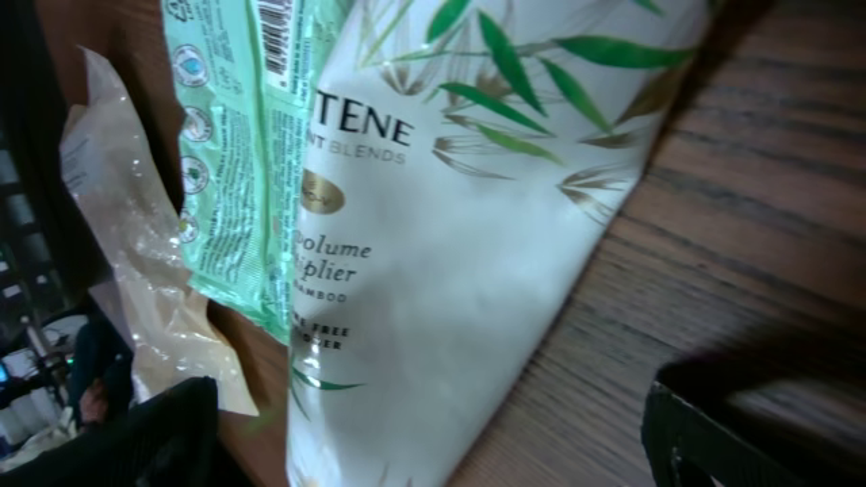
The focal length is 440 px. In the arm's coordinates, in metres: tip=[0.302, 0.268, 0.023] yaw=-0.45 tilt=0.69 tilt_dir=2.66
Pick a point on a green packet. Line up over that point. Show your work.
Green packet: pixel (248, 45)
Going straight down, the gripper lands at: (450, 382)
Gap right in the picture ≈ -0.067 m
Gap up in the picture ≈ 0.071 m
Picture right, in the arm's axes = (cos(yaw), sin(yaw)) = (cos(-0.45), sin(-0.45)) = (0.900, -0.435)
Picture up, in the arm's axes = (-sin(yaw), cos(yaw)) = (0.435, 0.900)
Move = gap right × picture right + gap up × picture up = -0.067 × (0.900, -0.435) + 0.071 × (0.435, 0.900) = (-0.029, 0.093) m
New position = tip + move = (0.302, 0.268) + (-0.029, 0.093) = (0.273, 0.361) m
Distance to move = √((-0.029)² + 0.093²) = 0.097 m
Lined up before the move (within 0.02 m)? 0.097 ≥ 0.02, so no
